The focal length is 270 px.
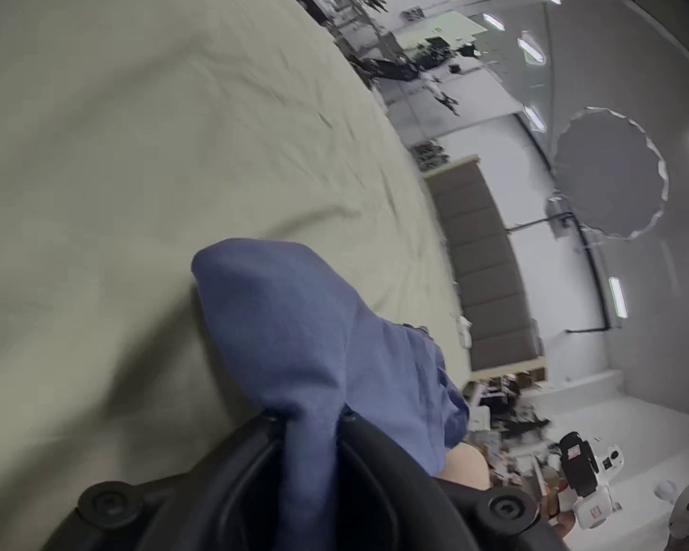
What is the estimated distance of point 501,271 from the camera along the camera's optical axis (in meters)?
1.239

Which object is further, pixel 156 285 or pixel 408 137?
pixel 408 137

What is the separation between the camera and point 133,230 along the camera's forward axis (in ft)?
0.297

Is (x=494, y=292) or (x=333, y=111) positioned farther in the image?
(x=494, y=292)

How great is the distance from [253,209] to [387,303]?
21.3 centimetres

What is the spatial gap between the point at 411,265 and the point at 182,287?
1.476 ft

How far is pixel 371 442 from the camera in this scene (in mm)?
71

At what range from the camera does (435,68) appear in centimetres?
208.1

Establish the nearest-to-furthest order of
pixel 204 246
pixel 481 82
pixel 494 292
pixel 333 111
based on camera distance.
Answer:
pixel 204 246 → pixel 333 111 → pixel 494 292 → pixel 481 82

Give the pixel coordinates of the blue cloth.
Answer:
(297, 337)

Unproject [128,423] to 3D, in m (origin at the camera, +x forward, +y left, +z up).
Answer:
(0.067, 0.078, -0.055)

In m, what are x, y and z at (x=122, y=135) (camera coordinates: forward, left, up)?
(0.090, 0.106, 0.072)

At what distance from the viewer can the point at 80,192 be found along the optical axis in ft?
0.227

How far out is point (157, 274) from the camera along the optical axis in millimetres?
97

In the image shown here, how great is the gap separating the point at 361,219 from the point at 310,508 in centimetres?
31.2

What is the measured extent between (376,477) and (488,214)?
153.4 centimetres

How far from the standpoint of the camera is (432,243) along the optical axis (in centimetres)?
88.8

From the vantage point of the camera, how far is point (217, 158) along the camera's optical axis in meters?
0.147
